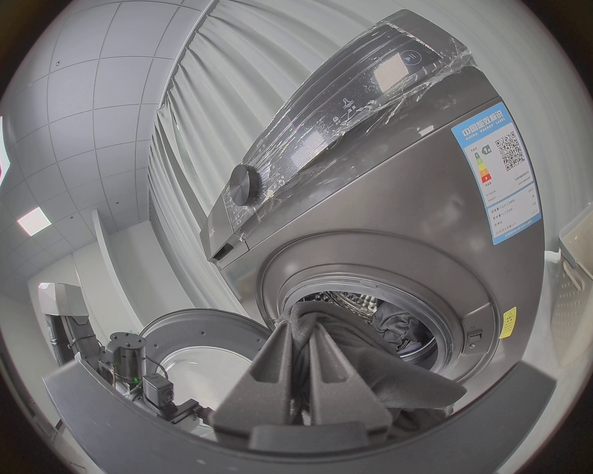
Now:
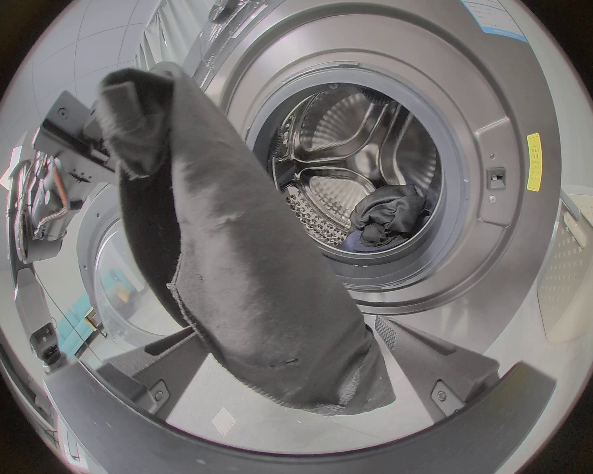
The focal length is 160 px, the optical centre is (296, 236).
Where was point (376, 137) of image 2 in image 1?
hidden
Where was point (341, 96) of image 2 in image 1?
hidden
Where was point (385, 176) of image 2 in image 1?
hidden
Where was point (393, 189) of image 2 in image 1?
hidden
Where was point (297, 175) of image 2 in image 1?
hidden
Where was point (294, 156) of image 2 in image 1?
hidden
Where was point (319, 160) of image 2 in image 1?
hidden
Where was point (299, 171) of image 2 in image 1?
hidden
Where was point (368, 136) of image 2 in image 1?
hidden
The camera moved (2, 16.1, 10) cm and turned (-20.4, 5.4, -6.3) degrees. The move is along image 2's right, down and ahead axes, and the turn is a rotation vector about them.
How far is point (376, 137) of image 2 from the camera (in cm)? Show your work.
Match in image 1: hidden, so can't triangulate
Depth ≈ 34.5 cm
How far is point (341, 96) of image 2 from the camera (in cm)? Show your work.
Match in image 1: hidden, so can't triangulate
Depth ≈ 33.0 cm
